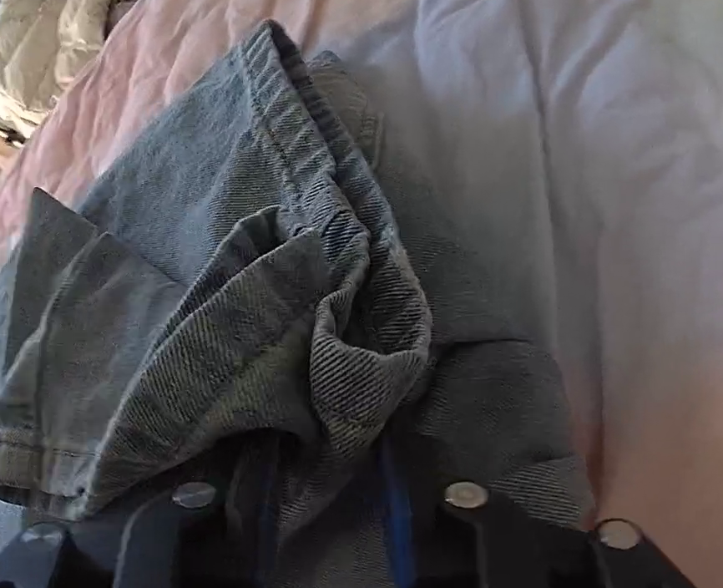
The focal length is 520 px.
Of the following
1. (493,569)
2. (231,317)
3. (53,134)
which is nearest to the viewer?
(493,569)

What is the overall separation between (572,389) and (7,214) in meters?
0.553

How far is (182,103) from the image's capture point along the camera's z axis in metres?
0.228

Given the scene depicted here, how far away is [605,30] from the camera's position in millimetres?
210

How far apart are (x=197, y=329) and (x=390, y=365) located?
40 millimetres

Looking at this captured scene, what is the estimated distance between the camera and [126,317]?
0.580ft

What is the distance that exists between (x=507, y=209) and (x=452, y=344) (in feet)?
0.281

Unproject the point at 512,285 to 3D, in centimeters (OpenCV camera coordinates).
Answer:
(5.7, -0.3, 18.9)

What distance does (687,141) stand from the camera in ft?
0.556

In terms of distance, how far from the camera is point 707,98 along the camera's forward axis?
171 mm

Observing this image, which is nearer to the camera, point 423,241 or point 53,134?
point 423,241

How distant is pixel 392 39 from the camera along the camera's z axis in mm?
279

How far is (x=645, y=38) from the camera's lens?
0.646ft

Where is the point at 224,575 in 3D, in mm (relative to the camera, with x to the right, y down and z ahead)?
(-20, 43, 67)

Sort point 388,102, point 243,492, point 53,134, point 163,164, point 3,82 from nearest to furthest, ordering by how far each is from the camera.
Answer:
1. point 243,492
2. point 163,164
3. point 388,102
4. point 53,134
5. point 3,82

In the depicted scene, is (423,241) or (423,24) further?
(423,24)

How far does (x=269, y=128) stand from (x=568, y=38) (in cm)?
15.9

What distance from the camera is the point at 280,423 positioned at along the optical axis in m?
0.101

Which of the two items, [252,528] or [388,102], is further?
[388,102]

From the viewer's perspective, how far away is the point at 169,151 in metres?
0.220

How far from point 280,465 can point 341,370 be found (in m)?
0.023

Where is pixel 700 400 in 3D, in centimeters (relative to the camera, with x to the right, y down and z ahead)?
(10.3, 3.4, 12.8)

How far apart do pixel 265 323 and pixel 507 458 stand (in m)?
0.071
